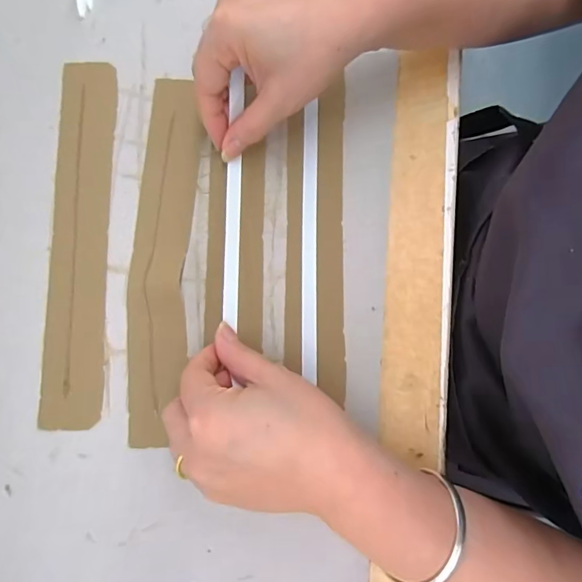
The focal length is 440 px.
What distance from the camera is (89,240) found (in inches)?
12.13

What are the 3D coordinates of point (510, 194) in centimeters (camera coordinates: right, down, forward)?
(12.0, -5.3, 24.2)

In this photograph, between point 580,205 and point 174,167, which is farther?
point 174,167

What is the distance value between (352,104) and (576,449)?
0.255 m

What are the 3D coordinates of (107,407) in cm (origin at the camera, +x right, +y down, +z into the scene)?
(-11.9, 7.5, 28.7)

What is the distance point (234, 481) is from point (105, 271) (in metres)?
0.172

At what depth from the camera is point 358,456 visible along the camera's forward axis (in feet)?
0.708

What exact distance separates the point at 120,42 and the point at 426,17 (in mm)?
221

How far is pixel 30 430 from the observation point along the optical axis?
0.924 ft

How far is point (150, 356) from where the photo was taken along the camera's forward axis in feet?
0.965

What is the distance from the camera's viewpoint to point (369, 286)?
0.301 m

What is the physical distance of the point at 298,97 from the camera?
0.894 feet

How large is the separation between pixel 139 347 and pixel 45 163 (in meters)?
0.150

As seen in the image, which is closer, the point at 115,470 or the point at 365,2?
the point at 365,2

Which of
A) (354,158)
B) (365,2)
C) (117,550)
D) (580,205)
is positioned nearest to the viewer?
(580,205)

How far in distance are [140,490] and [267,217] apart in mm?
196

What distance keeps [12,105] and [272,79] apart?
20.1 cm

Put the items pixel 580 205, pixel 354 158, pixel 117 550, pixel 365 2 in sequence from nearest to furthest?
pixel 580 205 → pixel 365 2 → pixel 117 550 → pixel 354 158

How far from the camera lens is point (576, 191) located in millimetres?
205

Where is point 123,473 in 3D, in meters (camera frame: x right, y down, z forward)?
(-0.106, 0.116, 0.281)

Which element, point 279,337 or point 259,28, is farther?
point 279,337

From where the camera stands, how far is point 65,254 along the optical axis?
30.4 cm

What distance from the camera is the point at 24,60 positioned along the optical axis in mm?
330
